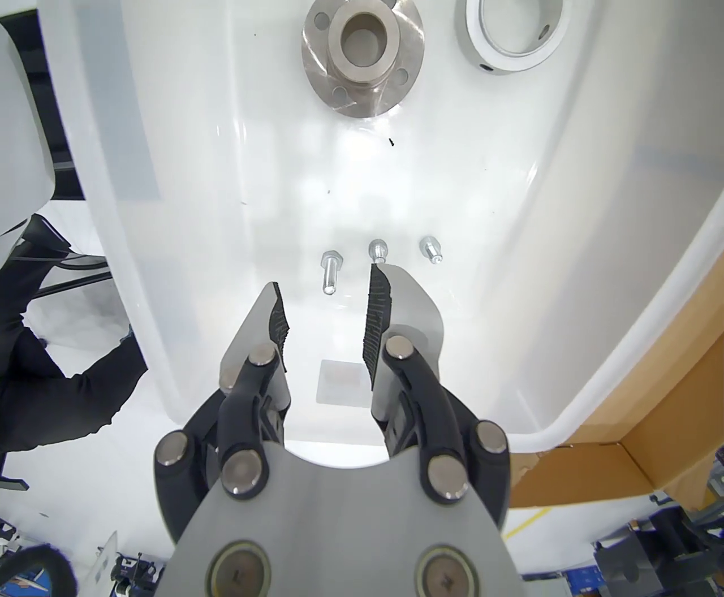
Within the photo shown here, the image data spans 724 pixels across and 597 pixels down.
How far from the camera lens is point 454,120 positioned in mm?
139

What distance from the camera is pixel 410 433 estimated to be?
71 mm

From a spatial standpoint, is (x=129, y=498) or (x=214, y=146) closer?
(x=214, y=146)

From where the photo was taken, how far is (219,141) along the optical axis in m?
0.15

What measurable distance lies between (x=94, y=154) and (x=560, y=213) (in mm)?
226

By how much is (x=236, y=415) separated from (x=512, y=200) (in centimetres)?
18.1

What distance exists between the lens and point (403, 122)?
0.461 feet

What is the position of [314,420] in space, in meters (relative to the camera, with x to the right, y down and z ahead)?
(-0.016, 0.066, 0.137)

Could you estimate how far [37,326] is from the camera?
45.06 inches

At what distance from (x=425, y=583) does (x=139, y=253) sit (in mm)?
117

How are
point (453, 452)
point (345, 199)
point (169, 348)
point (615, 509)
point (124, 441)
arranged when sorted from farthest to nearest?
point (615, 509) → point (124, 441) → point (345, 199) → point (169, 348) → point (453, 452)

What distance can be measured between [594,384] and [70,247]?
0.84 metres

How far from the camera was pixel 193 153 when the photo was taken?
142 mm

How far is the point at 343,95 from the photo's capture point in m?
0.13

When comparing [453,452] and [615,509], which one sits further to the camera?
[615,509]

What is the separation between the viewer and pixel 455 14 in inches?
4.50

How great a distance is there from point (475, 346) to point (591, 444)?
0.854ft

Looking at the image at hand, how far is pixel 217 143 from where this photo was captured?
149mm

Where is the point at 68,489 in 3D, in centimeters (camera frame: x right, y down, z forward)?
(-225.2, 162.8, 205.6)

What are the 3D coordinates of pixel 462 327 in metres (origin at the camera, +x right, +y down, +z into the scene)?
(0.095, 0.030, 0.217)

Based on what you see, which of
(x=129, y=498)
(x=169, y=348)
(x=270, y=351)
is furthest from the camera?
(x=129, y=498)

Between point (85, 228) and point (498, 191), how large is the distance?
0.72m

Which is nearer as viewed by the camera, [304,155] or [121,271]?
[121,271]
